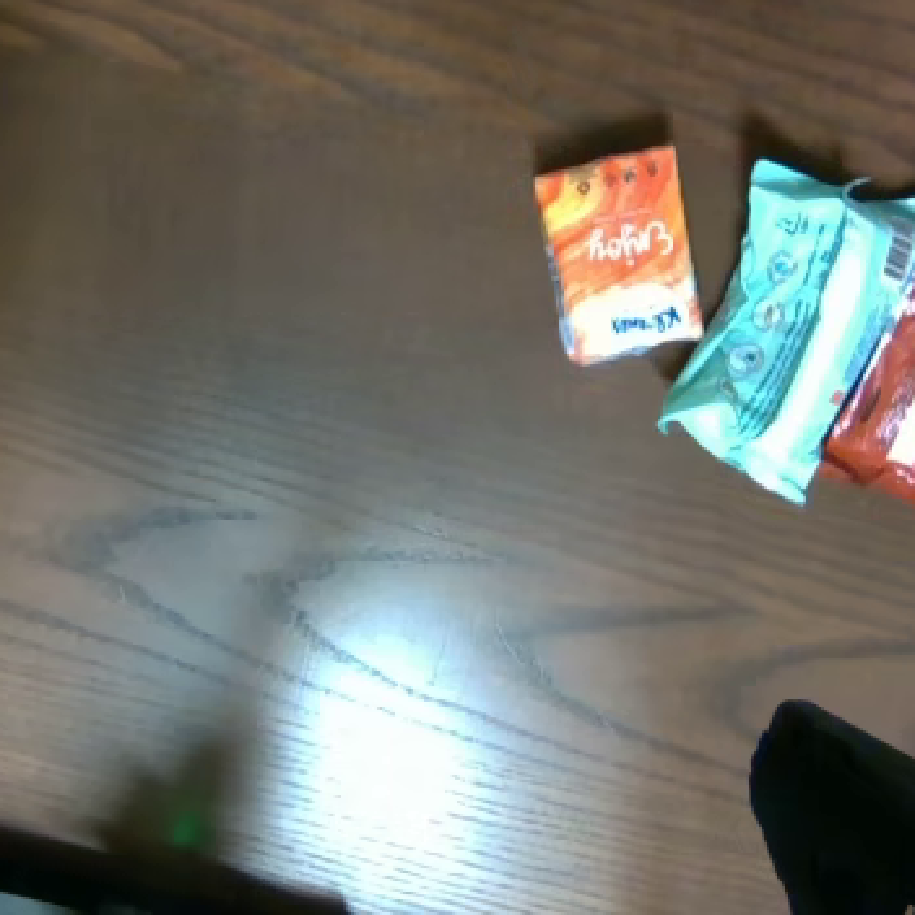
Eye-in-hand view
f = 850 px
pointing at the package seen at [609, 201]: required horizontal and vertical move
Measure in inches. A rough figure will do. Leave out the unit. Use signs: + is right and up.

[4, 1]

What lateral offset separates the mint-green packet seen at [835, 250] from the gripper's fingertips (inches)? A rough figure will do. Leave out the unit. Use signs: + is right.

7

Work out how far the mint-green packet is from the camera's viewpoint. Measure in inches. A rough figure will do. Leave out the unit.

12

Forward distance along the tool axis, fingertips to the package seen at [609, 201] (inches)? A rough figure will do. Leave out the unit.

10

